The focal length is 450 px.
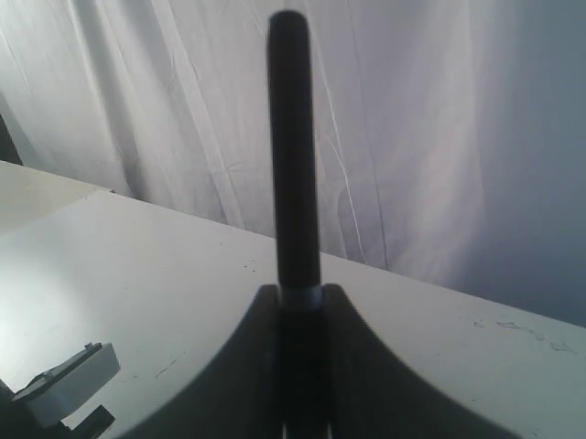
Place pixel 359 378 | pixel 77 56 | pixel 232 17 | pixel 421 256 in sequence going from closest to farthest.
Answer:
1. pixel 359 378
2. pixel 421 256
3. pixel 232 17
4. pixel 77 56

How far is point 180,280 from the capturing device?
69.5cm

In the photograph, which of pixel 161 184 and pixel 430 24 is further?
pixel 161 184

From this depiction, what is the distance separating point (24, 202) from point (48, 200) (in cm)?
10.1

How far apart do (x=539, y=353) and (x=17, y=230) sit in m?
1.106

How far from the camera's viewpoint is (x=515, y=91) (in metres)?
0.450

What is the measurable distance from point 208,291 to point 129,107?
2.223ft

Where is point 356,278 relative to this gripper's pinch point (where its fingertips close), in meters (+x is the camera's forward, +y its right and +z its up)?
(0.475, 0.084, -0.070)

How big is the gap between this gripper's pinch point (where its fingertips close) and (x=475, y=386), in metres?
0.357

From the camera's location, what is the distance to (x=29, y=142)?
210.6cm

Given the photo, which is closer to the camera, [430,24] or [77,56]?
[430,24]

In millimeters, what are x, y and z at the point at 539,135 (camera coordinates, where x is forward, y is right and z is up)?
(450, 245, 64)

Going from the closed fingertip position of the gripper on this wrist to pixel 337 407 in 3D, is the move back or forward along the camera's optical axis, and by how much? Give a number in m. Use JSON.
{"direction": "back", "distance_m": 0.035}

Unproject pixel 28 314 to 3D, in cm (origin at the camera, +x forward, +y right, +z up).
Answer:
(70.8, -40.8, -17.7)

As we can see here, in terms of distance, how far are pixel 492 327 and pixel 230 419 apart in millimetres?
466

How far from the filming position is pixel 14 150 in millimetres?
2396

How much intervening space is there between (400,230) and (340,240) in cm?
13.7

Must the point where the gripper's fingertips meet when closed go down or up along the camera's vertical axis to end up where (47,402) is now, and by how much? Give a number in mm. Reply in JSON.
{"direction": "down", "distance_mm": 99}

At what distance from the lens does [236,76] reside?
0.773m

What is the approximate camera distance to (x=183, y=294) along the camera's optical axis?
658mm

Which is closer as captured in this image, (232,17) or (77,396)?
(77,396)

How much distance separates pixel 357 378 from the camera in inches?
2.93

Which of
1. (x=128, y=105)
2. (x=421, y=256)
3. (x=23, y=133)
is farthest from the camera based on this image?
(x=23, y=133)

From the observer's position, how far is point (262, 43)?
2.269 ft

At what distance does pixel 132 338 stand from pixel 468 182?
0.464 metres

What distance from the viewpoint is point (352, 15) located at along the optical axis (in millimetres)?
555

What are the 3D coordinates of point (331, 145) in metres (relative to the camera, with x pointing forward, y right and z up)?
(0.680, 0.060, 0.082)
